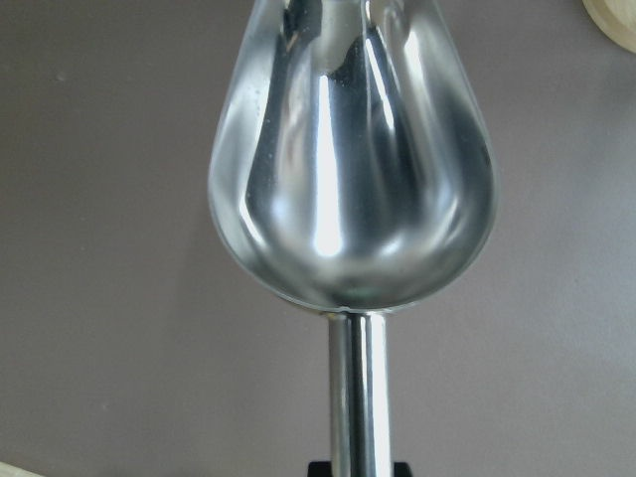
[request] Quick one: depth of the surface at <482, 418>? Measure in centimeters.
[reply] ~35.4 centimeters
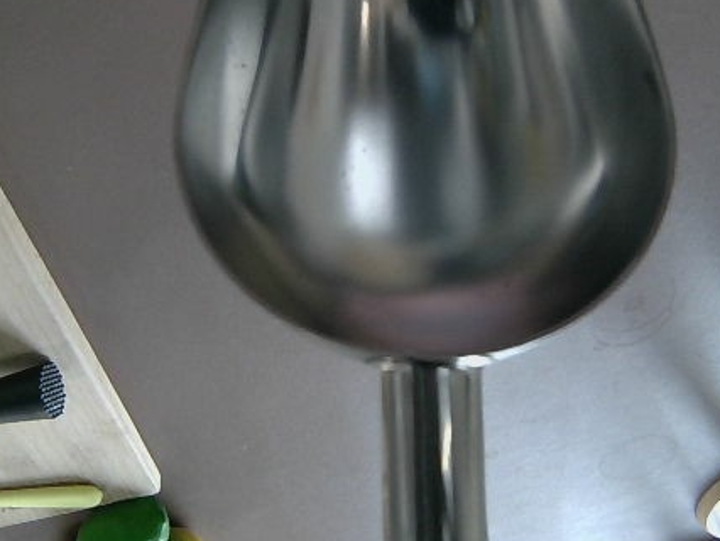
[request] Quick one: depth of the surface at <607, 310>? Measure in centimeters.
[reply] ~52.7 centimeters
